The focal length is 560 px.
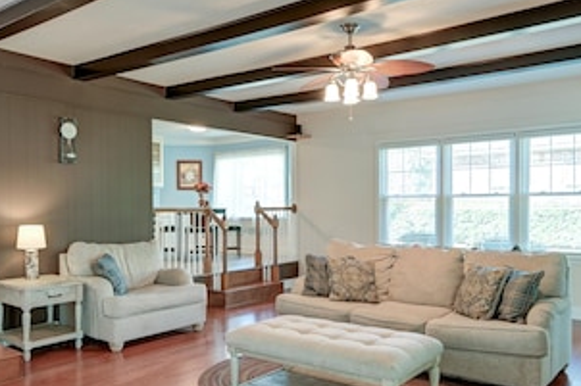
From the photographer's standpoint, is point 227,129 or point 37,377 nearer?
point 37,377

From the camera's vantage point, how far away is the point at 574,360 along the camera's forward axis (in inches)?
185

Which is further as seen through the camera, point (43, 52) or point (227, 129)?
point (227, 129)

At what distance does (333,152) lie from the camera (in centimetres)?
816

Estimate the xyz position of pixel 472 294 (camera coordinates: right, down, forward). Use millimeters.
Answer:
(1370, 767, 4238)

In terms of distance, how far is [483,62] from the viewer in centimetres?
552

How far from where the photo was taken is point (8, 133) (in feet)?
17.2

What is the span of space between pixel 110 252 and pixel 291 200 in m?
3.51

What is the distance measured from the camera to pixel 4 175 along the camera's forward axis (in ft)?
17.2

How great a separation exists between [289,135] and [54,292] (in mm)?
4433

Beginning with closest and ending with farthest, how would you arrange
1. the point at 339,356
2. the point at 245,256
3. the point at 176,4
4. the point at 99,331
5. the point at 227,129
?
the point at 339,356
the point at 176,4
the point at 99,331
the point at 227,129
the point at 245,256

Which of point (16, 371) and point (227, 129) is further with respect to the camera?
point (227, 129)

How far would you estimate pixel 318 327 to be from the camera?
148 inches

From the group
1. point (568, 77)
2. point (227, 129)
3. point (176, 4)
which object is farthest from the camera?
point (227, 129)

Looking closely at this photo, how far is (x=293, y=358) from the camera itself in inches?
135

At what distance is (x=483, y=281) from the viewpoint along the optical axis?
4223 mm

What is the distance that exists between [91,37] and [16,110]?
49.7 inches

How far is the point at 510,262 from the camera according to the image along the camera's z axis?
176 inches

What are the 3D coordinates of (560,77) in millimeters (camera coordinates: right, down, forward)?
(3014, -1291, 6259)

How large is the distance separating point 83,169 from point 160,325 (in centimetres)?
188

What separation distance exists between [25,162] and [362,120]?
4.43 meters

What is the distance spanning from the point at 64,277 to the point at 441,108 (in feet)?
16.0

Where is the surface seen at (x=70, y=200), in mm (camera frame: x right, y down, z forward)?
(-2297, 78, 5781)
